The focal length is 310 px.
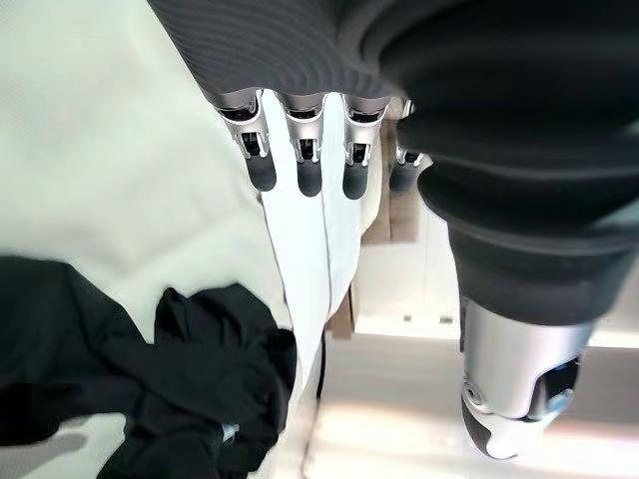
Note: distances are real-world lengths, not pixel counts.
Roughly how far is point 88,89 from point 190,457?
320 mm

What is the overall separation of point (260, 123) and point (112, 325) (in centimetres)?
21.6

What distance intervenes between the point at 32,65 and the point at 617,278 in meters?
0.325

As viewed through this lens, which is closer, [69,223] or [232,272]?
[69,223]

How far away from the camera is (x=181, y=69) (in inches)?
14.02

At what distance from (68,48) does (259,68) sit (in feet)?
0.839

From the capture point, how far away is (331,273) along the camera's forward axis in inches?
39.40

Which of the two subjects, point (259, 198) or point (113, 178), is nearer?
point (113, 178)

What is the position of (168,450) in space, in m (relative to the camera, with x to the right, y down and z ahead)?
(-0.136, 0.165, 0.270)

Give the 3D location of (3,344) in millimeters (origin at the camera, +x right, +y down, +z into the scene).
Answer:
(-199, 53, 191)

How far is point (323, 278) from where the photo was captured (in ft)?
3.023

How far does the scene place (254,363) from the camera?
0.359 meters

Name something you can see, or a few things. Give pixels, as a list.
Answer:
- black garment [201, 369]

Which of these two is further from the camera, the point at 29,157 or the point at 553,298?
the point at 29,157

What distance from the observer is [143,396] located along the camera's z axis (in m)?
0.263

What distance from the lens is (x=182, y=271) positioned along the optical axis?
357 mm

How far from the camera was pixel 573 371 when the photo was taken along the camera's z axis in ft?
0.274

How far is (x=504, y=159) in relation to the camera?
0.172ft
